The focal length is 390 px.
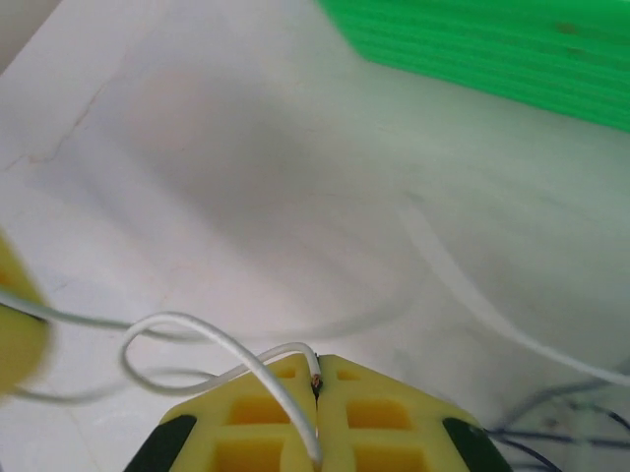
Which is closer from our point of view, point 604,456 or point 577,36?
point 577,36

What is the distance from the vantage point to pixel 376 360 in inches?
6.80

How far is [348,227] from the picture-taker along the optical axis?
20.1 cm

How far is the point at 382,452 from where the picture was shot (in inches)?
2.32

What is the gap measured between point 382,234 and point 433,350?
0.059 metres

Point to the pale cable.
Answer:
(187, 332)

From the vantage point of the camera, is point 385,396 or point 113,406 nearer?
point 385,396

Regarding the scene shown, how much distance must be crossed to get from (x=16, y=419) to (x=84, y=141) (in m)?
0.215

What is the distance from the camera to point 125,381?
22.2 centimetres

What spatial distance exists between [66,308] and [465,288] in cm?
25.6

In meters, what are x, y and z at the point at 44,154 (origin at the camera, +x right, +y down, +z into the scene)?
(-0.241, -0.073, 0.344)

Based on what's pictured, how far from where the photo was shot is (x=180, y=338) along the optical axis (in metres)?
0.218

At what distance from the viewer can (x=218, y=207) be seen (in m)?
0.241

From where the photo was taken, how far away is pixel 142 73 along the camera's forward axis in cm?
32.8

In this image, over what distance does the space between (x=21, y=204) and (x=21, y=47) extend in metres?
0.288

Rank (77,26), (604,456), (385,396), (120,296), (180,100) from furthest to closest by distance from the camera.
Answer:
(77,26)
(180,100)
(120,296)
(604,456)
(385,396)

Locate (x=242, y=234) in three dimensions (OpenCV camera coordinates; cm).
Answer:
(-4.1, -0.1, 22.6)

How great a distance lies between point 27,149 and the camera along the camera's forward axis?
1.181ft
